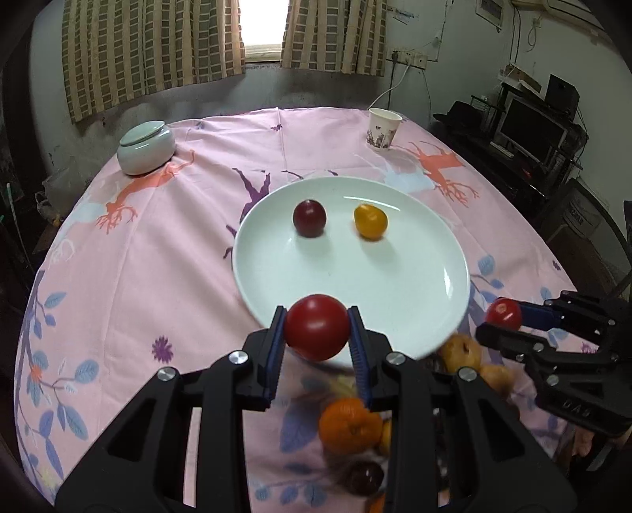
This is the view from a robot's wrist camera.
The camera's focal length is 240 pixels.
Q: How wide is the dark red fruit near (310, 216) from the gripper's point of view?
A: around 0.038 m
Q: What's the camera's distance to the paper cup?
A: around 0.426 m
Q: What is the Euclidean distance between the paper cup near (385, 122) and the white ceramic jar near (148, 145)?
A: around 0.477 m
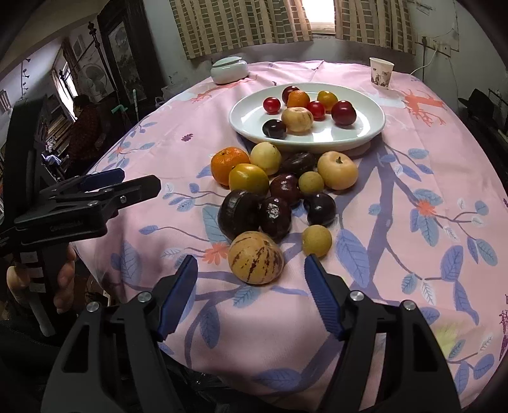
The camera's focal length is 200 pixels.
Q: How wide is the striped melon from the gripper's point of view?
A: around 0.040 m
Q: What's the camera's distance to the striped melon?
A: around 0.126 m
Q: What is the Euclidean distance between the big yellow fruit near (247, 177) and the striped melon near (256, 260)?
A: around 0.086 m
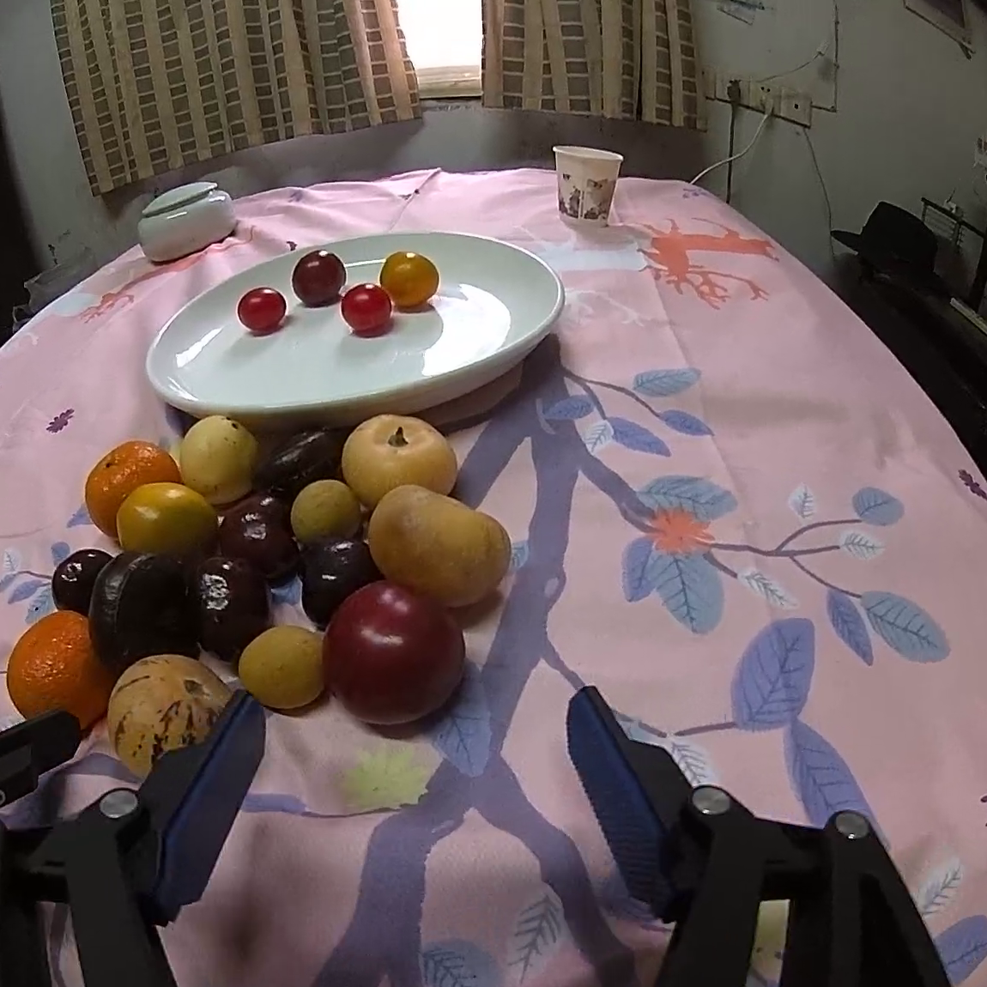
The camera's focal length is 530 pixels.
Q: How wide is the dark red round fruit near (392, 644) from the gripper's point of view?
A: around 0.039 m
Q: What's the camera's distance to the dark red round fruit near (392, 644)?
A: around 0.138 m
Q: What is the Euclidean distance between the dark red round fruit near (392, 644) and the white ceramic jar near (188, 219)?
A: around 0.666 m
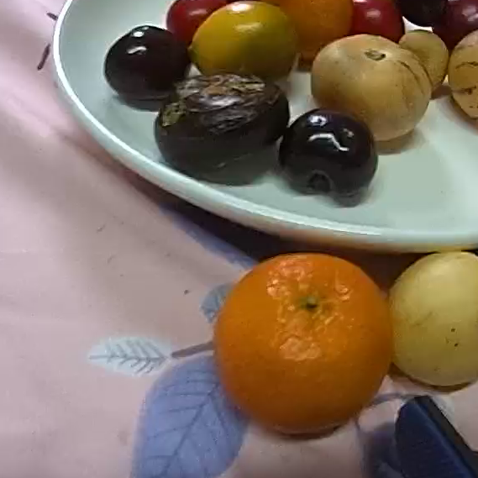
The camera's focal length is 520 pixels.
Q: How wide is the orange near (304, 327) from the gripper's point of view?
A: around 0.044 m
Q: What's the camera's distance to the orange near (304, 327)?
A: around 0.114 m
Q: What is the Euclidean distance between the plate near (459, 186) and the orange near (304, 327)?
A: around 0.107 m
